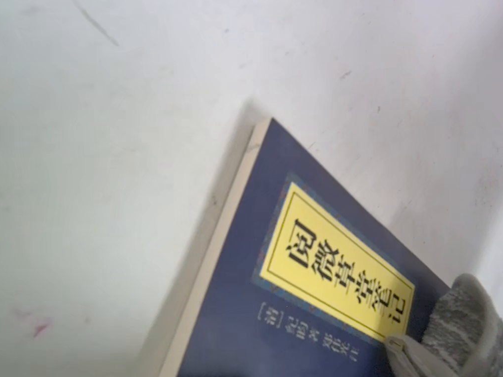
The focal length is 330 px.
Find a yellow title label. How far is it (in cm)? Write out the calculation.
Pixel: (320, 263)
Opposite edges: (319, 309), (358, 238)
Apparent size = √((358 - 319)² + (309 - 238)²) = 81 px
Actual size ≈ 3.1 cm
Depth = focal length · actual size / apparent size = 330 · 3.1 / 81 = 12.6 cm
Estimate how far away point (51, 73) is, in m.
0.069
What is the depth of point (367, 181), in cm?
14.7
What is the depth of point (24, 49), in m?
0.066
